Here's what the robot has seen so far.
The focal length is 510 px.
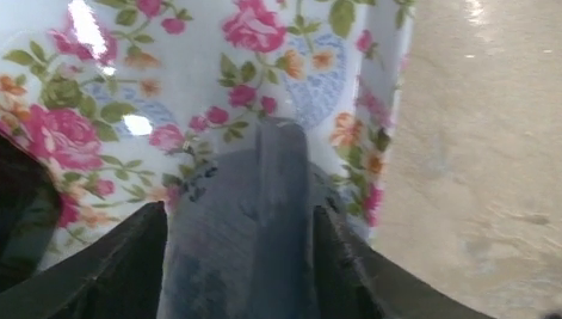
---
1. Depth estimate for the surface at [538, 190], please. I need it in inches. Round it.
8 in.
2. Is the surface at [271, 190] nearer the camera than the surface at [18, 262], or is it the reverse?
The surface at [271, 190].
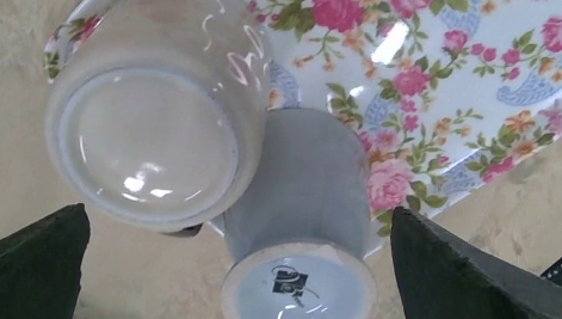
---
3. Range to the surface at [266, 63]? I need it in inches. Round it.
10 in.
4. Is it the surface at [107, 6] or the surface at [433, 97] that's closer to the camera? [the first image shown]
The surface at [107, 6].
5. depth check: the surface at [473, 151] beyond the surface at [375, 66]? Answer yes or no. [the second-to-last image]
Yes.
